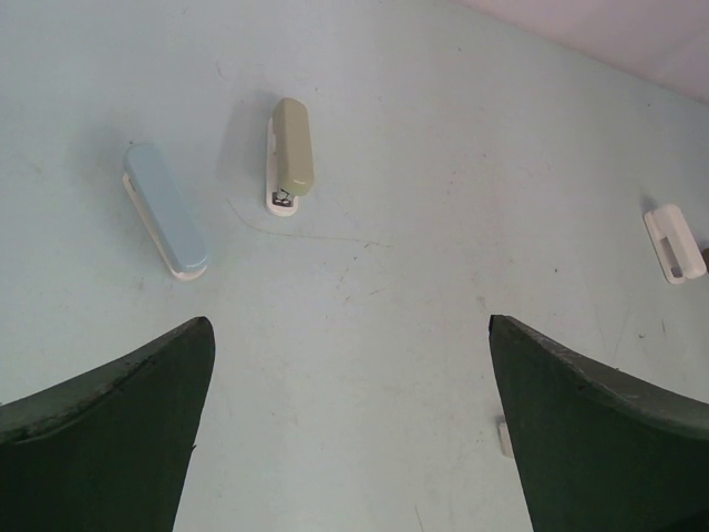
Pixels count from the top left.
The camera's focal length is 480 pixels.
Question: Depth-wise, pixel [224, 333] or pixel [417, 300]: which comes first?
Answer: pixel [224, 333]

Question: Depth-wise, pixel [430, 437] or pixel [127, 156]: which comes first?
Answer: pixel [127, 156]

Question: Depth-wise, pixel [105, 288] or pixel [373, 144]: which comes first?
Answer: pixel [105, 288]

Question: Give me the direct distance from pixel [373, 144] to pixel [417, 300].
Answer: 0.175m

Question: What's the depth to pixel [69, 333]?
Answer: 0.344m

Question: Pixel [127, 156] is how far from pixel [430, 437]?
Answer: 0.343m

